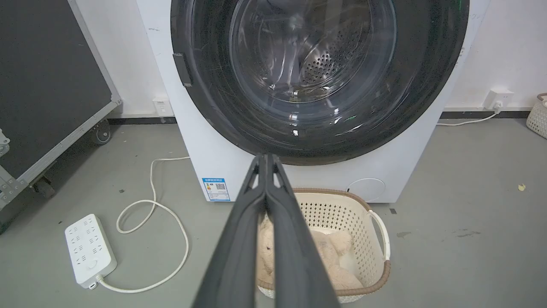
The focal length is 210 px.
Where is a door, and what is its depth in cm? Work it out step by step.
Pixel: (427, 85)
Edges: (182, 82), (445, 82)
Span in pixels = 445 - 182 = 263 px
Actual span ≈ 48.1 cm
Distance from the camera = focal length * actual span / span in pixels = 210 * 48.1 / 263 = 38.4 cm
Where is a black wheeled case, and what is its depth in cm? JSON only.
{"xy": [46, 81], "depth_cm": 73.9}
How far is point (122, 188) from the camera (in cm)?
81.5
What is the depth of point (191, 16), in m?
0.341
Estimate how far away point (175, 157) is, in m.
0.944
